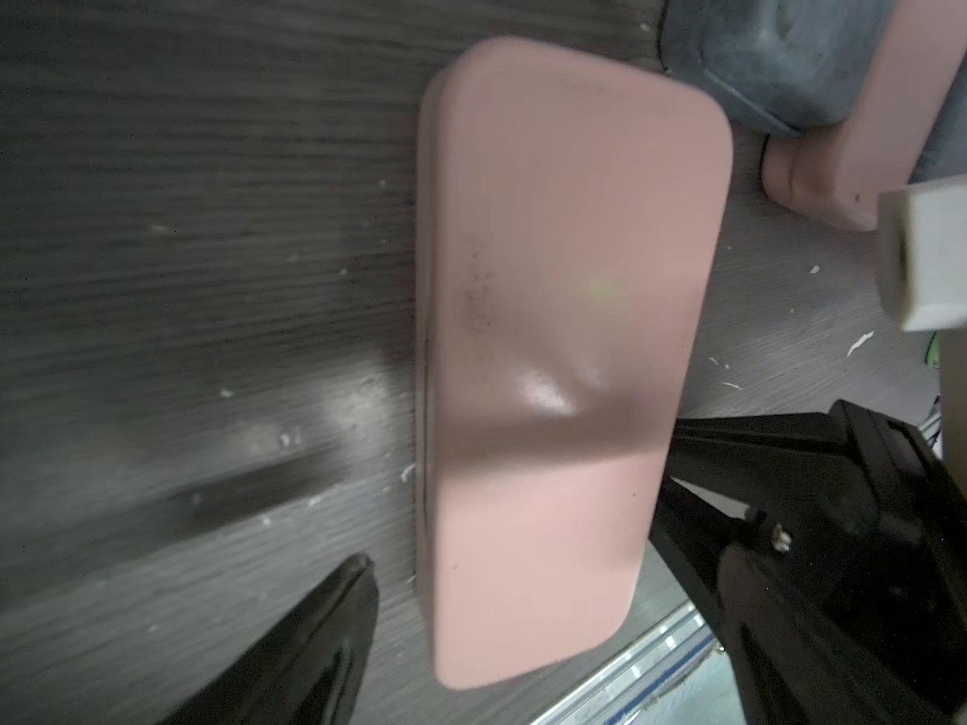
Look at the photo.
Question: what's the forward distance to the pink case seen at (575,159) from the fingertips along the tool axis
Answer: 0.024 m ahead.

